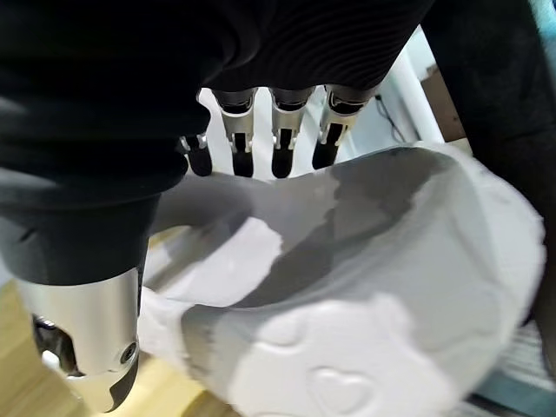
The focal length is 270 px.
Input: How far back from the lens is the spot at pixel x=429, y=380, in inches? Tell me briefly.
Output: Roughly 3.3 inches from the viewpoint.
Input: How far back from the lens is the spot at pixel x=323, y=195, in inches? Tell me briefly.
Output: Roughly 4.8 inches from the viewpoint.
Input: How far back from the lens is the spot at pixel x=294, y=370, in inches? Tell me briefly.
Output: Roughly 3.5 inches from the viewpoint.
